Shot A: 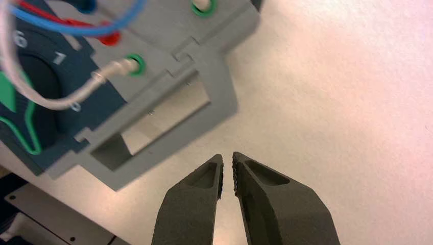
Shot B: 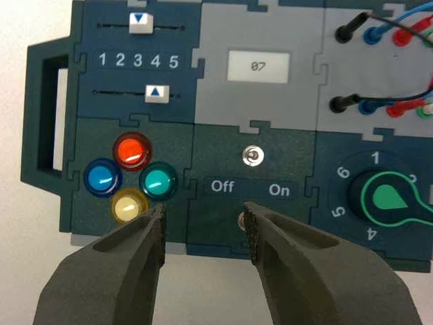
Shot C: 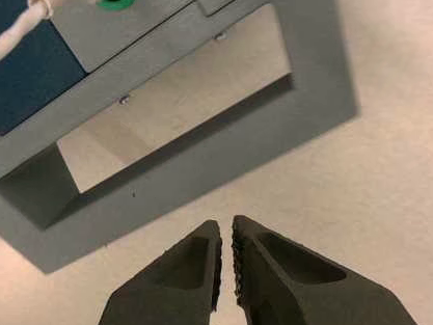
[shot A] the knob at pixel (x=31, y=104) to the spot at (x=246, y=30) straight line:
14 centimeters
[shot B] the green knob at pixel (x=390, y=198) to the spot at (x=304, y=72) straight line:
11 centimeters
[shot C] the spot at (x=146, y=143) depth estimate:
23 centimeters
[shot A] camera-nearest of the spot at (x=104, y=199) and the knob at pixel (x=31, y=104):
The knob at pixel (x=31, y=104)
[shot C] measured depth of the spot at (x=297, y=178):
22 centimeters
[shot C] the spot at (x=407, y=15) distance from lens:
19 centimeters
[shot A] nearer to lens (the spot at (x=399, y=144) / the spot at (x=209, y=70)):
The spot at (x=209, y=70)
